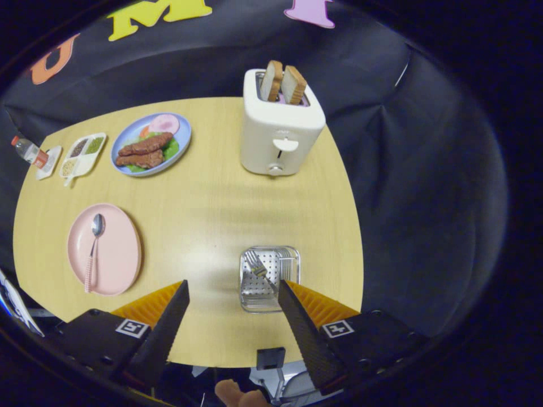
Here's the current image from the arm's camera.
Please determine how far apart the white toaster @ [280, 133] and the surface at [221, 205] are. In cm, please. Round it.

18 cm

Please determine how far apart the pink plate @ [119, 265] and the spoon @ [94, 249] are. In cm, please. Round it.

8 cm

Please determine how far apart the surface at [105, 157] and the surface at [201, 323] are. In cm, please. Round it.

50 cm

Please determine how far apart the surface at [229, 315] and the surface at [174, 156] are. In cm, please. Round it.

36 cm

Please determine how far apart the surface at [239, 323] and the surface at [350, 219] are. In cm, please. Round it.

34 cm

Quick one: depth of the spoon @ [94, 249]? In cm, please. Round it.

22 cm

